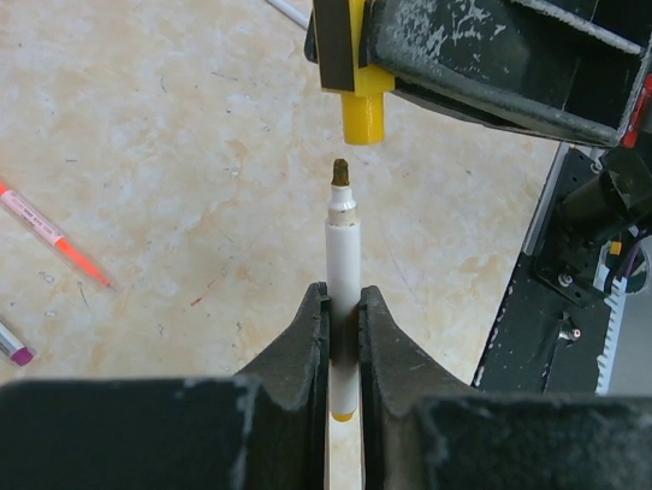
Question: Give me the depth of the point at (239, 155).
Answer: I'd say 15.9 inches.

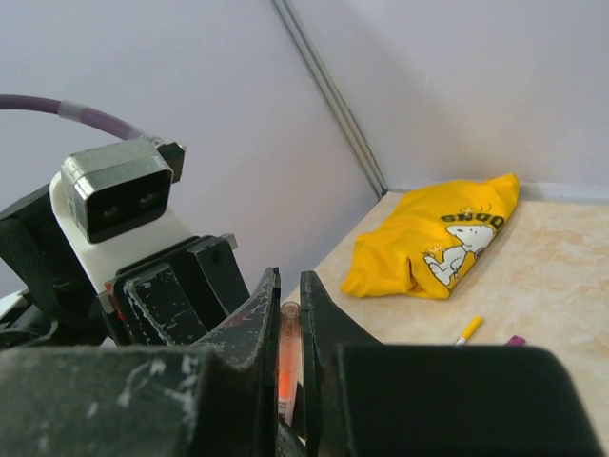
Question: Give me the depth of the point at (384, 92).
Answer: I'd say 31.7 inches.

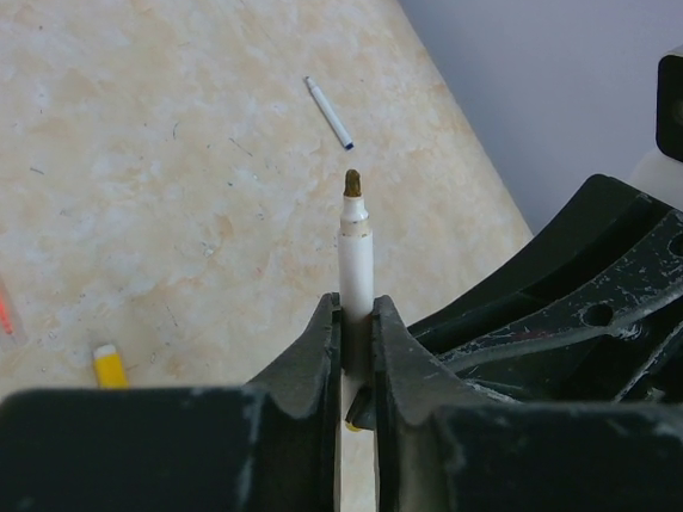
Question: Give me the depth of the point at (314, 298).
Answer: I'd say 15.7 inches.

